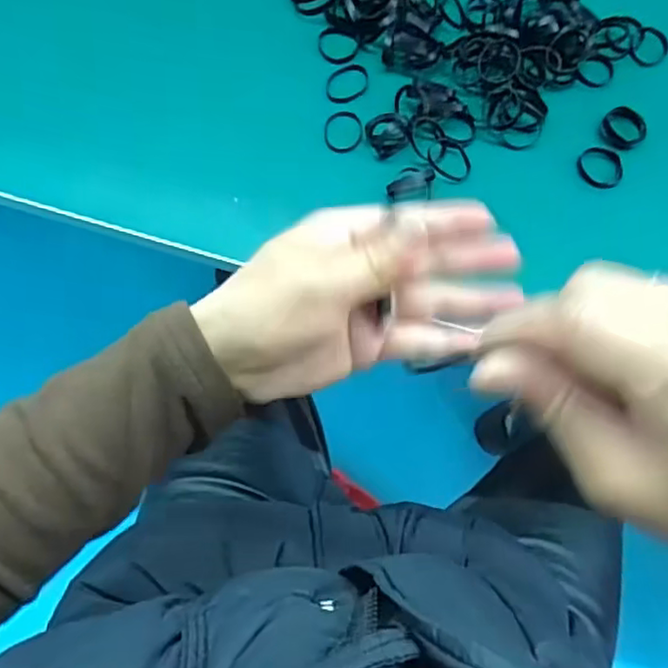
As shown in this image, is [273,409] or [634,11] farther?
[273,409]

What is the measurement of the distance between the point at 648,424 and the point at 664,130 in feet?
0.970

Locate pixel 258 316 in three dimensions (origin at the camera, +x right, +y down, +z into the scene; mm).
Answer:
(-31, -7, 263)

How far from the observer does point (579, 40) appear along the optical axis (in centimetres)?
39.7

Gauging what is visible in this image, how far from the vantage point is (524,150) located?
15.97 inches

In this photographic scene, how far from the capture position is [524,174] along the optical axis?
405 millimetres

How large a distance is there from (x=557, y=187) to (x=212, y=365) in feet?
0.847

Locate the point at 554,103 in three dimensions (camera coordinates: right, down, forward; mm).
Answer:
(140, -147, 410)

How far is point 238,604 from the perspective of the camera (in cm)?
22.6

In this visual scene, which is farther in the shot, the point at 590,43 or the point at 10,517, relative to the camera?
the point at 590,43

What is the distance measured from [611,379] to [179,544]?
304 millimetres

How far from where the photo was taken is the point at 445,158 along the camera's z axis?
0.398 m

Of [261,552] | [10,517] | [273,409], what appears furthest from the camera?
[273,409]

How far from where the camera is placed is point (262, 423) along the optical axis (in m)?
0.580

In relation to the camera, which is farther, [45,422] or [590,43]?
[590,43]

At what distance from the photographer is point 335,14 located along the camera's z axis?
0.414 meters

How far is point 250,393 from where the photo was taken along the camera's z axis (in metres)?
0.284

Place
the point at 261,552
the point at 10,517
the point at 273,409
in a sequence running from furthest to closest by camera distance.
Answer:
the point at 273,409
the point at 261,552
the point at 10,517

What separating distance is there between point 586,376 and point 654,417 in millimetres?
21

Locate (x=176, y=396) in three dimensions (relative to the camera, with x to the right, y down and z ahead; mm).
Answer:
(-66, 26, 269)

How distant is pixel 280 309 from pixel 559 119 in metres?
0.256

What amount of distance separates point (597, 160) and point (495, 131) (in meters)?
0.064

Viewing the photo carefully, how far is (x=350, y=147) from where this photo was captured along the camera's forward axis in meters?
0.398
